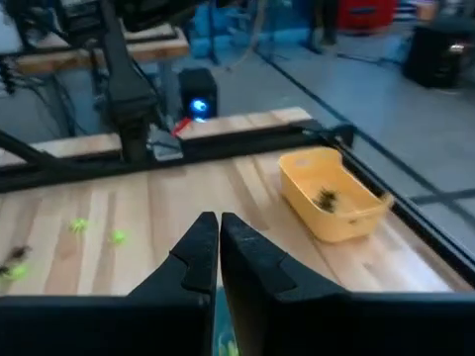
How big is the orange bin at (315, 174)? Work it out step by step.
Physical span ≈ 16.2 cm
Edge pixels: (281, 156), (372, 231)
Span in the image = √((372 − 281)² + (231 − 156)²) = 118 px
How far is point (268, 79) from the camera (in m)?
3.44
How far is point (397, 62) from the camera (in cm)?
357.9
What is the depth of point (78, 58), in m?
1.45
